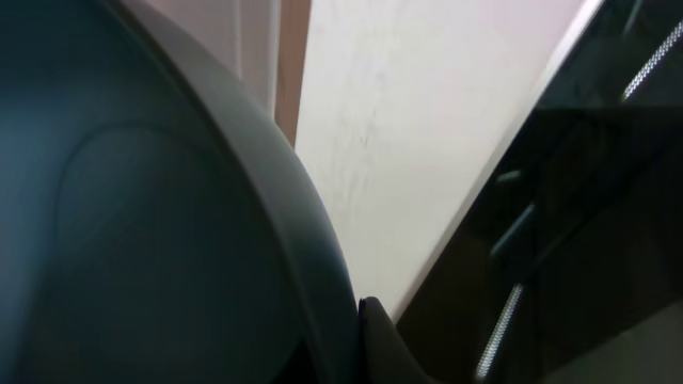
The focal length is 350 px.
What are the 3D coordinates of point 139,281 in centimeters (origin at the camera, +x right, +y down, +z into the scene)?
(-8.6, 3.7, 14.5)

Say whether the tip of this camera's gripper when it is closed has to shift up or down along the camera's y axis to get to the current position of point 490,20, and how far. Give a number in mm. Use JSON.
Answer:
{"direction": "up", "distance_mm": 263}

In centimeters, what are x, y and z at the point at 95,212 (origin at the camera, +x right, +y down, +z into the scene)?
(-10.2, 0.8, 14.1)

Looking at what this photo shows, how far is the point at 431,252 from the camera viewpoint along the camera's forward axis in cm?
76.2

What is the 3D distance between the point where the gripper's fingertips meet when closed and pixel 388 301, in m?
0.886

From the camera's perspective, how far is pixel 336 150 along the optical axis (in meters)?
0.685

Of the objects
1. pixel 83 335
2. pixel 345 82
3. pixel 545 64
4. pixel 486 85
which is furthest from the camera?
pixel 345 82

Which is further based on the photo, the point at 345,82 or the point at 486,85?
the point at 345,82

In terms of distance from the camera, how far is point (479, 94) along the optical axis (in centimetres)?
52.2

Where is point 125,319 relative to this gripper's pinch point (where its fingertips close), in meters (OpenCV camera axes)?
(-0.095, 0.022, 0.055)

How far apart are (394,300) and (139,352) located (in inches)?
32.71

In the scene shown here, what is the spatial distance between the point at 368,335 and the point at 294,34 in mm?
527

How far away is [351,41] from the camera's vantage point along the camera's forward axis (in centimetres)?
54.0

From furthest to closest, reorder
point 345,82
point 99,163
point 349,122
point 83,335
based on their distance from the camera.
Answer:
point 349,122 > point 345,82 > point 83,335 > point 99,163

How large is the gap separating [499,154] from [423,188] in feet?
0.501

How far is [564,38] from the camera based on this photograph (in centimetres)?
44.2

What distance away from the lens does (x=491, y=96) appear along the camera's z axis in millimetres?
518

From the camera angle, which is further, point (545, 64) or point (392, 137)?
point (392, 137)

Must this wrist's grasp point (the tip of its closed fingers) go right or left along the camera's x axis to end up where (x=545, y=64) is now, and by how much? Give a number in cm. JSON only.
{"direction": "right", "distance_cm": 27.5}

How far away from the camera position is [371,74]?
56.2 cm

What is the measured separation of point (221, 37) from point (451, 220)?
54.0 centimetres

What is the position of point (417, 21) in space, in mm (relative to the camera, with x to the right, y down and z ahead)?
(105, -243, 491)

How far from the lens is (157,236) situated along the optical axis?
5.41 inches

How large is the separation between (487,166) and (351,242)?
1.229 ft

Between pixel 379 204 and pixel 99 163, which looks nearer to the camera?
pixel 99 163

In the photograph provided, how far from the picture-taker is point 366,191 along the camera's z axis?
72.1cm

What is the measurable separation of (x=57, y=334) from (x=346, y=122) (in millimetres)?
535
